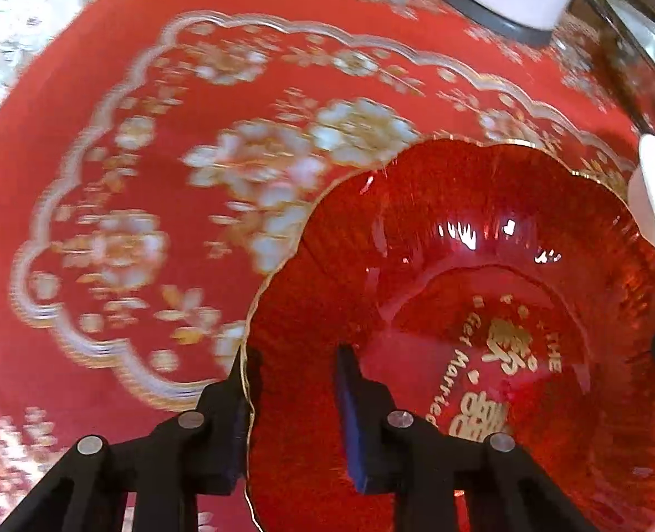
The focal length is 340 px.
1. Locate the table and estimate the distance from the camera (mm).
(101,213), 168 millimeters
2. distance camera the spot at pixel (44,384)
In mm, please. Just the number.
138
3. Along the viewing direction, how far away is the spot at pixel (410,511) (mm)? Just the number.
47
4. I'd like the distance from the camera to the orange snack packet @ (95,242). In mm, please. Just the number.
no orange snack packet in view
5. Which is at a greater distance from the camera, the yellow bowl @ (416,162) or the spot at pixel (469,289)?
yellow bowl not found
